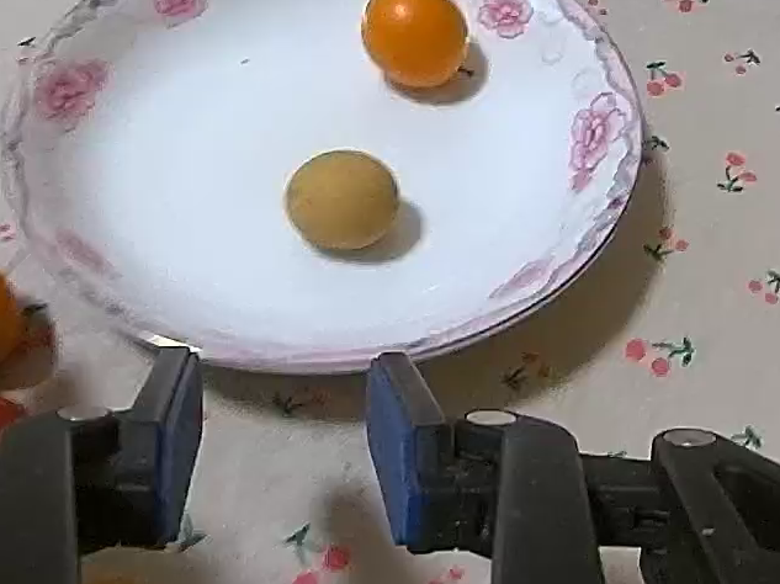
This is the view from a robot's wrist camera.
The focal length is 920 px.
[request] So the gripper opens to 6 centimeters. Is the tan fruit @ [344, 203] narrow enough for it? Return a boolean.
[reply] True
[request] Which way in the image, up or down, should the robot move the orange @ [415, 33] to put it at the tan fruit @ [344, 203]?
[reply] down
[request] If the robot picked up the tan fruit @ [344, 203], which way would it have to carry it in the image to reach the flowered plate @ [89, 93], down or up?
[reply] up
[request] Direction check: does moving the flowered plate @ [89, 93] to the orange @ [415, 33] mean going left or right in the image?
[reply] right
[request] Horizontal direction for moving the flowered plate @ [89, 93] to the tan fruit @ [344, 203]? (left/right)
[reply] right
